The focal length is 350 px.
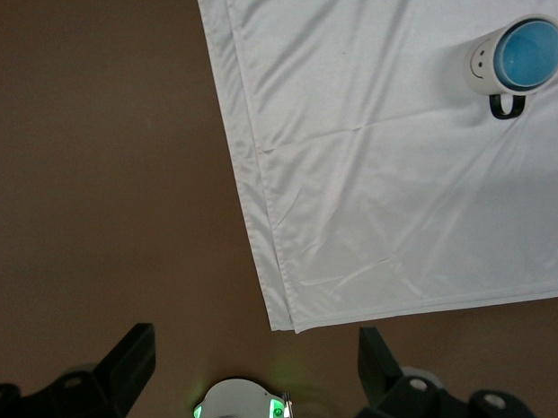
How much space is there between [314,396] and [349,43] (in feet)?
2.15

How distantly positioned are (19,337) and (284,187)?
23.98 inches

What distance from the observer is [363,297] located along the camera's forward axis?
0.63 m

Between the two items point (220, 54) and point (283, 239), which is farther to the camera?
point (283, 239)

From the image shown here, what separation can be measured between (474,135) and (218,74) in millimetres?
416

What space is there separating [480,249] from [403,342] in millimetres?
222

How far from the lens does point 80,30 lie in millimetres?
532

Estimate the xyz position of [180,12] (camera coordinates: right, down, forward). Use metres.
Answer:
(-0.148, -0.296, 0.520)

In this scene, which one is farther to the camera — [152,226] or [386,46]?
[152,226]

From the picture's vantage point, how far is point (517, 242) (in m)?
0.59

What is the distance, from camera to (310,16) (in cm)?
51.4

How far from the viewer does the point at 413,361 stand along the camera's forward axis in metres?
0.67

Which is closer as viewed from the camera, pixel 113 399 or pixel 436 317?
pixel 113 399

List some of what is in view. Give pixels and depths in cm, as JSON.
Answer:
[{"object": "mug", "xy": [479, 67], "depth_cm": 47.5}, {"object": "cloth", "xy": [376, 171], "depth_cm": 57.2}, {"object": "cup", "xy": [528, 53], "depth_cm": 44.0}]

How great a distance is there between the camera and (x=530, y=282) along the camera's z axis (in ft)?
2.01

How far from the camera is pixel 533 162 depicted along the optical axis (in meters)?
0.56

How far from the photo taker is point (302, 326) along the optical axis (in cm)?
65.2

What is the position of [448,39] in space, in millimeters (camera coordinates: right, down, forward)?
(253, -253, 515)
